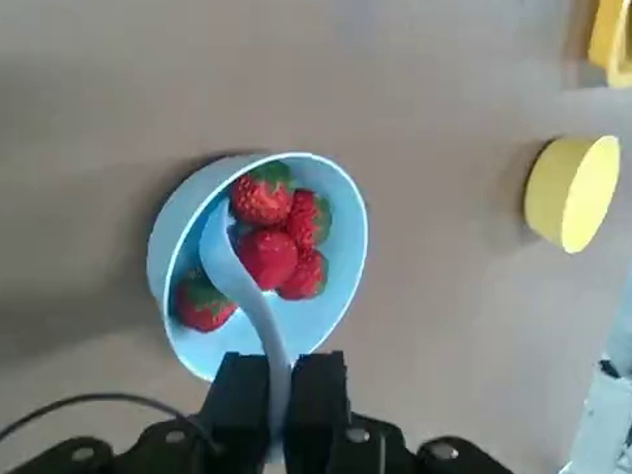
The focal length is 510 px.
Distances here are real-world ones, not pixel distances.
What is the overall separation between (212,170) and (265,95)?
0.191ft

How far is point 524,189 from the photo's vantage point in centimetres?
49.3

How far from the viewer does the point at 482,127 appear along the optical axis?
407 millimetres

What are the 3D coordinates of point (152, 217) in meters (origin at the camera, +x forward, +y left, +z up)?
(0.243, 0.079, 0.010)

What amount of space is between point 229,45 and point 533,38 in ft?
0.966

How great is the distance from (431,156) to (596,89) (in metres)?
0.278

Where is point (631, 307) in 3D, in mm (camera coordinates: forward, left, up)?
(4499, -2813, -628)

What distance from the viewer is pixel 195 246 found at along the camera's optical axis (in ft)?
0.787

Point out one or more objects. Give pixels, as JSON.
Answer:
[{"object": "blue bowl", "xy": [188, 227]}, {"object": "pale spoon", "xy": [244, 290]}]

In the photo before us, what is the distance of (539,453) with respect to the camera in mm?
847

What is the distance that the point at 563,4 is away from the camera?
428 mm

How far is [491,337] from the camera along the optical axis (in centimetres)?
55.6

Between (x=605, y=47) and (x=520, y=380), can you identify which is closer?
(x=605, y=47)

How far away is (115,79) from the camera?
210 millimetres

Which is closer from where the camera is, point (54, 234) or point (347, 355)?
point (54, 234)

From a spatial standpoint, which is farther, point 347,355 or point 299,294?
point 347,355

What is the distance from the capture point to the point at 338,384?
0.436 feet

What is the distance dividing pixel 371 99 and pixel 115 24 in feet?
0.530
